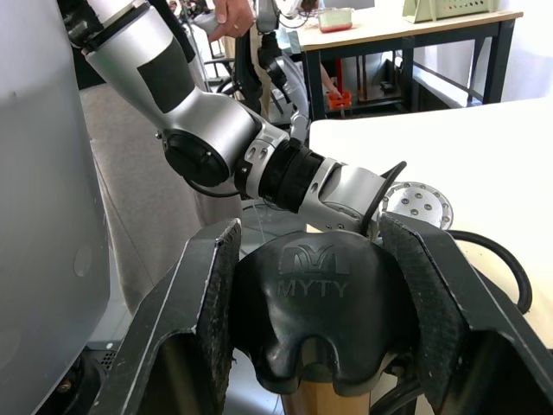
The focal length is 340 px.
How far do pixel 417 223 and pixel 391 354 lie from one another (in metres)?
0.03

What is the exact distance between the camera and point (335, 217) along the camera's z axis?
0.908ft

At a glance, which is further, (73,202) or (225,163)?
(225,163)

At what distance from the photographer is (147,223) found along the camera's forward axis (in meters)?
0.66

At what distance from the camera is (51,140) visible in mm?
193

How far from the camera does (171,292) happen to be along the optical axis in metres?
0.06

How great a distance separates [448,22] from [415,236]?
1376 millimetres

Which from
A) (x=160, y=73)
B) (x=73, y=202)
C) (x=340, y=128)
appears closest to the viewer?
(x=73, y=202)

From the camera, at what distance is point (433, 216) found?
262 mm

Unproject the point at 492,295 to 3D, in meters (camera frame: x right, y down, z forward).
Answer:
(0.039, 0.016, 0.060)

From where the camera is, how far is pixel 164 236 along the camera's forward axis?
0.68 metres

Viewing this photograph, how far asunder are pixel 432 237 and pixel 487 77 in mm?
1497

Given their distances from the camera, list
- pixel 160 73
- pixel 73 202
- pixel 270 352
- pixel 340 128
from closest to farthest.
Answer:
pixel 270 352, pixel 73 202, pixel 160 73, pixel 340 128

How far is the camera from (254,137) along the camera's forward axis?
29.9 cm

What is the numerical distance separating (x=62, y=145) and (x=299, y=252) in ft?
0.61

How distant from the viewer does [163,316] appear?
60 mm

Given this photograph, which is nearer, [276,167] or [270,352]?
[270,352]

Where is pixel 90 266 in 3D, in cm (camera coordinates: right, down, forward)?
(-12.6, 4.3, 23.0)

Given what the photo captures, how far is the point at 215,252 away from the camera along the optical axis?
0.07 m

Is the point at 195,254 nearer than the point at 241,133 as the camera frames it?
Yes

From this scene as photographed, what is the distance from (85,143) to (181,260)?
195 mm

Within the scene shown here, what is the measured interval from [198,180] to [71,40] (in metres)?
0.14

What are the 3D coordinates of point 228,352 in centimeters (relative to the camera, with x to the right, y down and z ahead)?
(-1.1, 3.3, 7.6)
